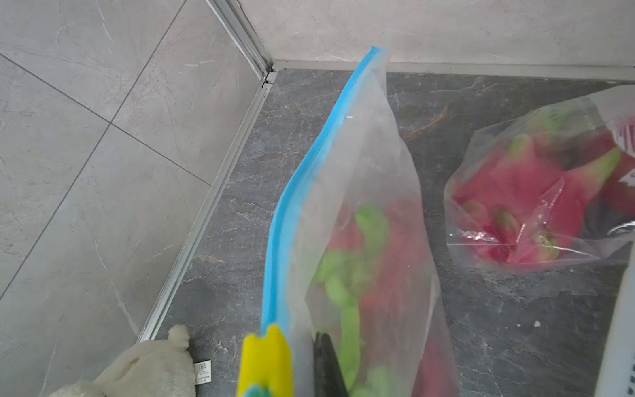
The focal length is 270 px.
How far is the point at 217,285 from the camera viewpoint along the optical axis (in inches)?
17.36

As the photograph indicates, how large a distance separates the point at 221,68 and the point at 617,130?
56.7cm

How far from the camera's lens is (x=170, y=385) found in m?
0.354

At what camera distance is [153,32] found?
16.52 inches

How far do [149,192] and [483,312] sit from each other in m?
0.521

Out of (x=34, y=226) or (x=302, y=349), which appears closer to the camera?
(x=302, y=349)

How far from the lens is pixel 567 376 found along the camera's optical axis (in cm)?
26.4

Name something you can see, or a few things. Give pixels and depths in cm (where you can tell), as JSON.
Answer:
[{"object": "bag", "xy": [364, 182]}, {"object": "yellow slider", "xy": [267, 367], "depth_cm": 6.6}, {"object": "counter", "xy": [512, 325], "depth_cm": 29.1}, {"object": "blue zip strip", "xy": [301, 182]}]

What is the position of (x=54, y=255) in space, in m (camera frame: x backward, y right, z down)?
(-0.383, -0.367, 0.074)

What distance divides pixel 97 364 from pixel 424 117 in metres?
0.657

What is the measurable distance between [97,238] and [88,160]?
113 millimetres

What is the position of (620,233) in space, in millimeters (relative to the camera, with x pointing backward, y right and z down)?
(-196, 219, 23)

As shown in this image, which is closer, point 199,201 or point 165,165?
point 165,165

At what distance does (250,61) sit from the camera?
1.917ft

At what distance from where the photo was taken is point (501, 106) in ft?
1.224

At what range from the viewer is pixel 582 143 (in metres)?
0.224

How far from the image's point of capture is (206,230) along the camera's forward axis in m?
0.491

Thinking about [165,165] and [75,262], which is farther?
[165,165]
